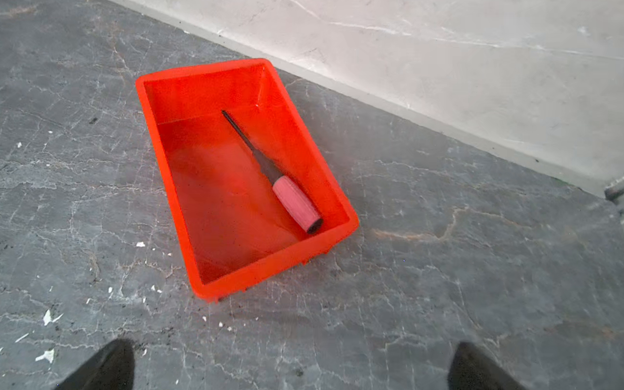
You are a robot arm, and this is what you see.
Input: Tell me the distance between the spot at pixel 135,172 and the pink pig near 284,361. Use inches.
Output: Pink pig not found.
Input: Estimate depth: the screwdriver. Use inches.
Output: Roughly 11.4 inches.
